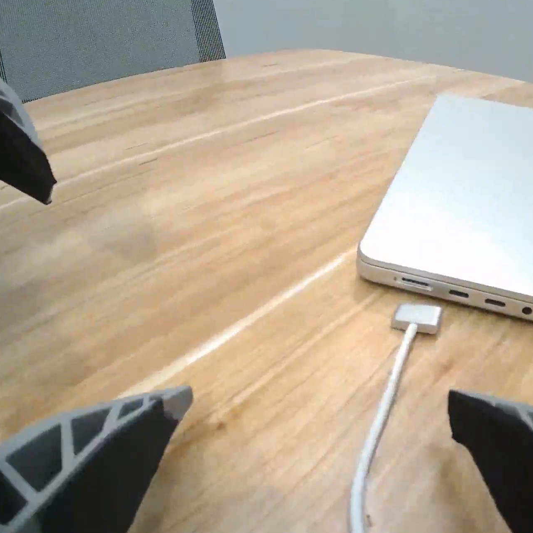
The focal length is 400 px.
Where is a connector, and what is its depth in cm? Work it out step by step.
Pixel: (409, 314)
Edges: (394, 314), (440, 320)
Size in pixels = √((440 - 394)² + (320 - 314)²) = 46 px
True size ≈ 1.8 cm
Distance = focal length · true size / size in pixels = 400 · 1.8 / 46 = 15.7 cm
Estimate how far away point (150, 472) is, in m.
0.089
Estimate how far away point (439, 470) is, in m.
0.115
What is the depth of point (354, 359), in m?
0.148
